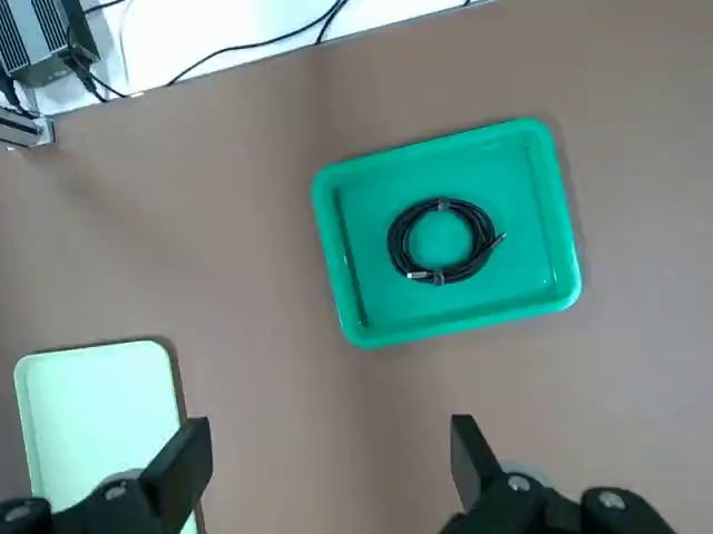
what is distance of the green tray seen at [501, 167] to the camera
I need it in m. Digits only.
0.610
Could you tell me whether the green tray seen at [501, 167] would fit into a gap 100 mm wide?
No
